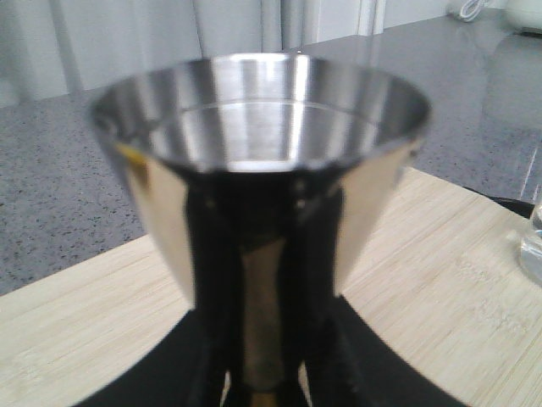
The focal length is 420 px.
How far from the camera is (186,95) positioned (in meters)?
0.106

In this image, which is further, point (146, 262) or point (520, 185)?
point (520, 185)

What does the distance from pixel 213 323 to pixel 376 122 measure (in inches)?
2.57

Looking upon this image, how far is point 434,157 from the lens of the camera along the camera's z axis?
0.344m

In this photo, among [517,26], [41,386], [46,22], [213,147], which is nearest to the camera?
[213,147]

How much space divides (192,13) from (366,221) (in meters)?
0.552

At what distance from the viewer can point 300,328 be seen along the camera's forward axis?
0.074 metres

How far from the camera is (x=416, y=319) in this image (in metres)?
0.175

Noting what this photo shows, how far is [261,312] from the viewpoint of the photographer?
2.71 inches

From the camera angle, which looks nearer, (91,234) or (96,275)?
(96,275)

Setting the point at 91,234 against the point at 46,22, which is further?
the point at 46,22

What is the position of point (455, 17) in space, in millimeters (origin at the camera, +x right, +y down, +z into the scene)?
(412, -379, 947)

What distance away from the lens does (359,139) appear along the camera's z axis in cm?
11.0

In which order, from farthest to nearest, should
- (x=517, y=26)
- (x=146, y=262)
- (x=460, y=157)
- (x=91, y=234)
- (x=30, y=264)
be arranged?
(x=517, y=26)
(x=460, y=157)
(x=91, y=234)
(x=30, y=264)
(x=146, y=262)

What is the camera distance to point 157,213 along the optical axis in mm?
65

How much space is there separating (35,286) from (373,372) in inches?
6.64

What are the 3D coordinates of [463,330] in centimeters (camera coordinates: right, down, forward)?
(7.8, 5.8, 17.1)

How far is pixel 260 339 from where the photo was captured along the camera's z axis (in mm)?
74

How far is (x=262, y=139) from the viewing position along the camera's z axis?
0.377ft

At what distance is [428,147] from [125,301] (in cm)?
27.8

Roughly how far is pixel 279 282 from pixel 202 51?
1.885ft

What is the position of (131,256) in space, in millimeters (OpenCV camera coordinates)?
(-68, 34, 204)

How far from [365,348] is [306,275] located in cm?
1.9
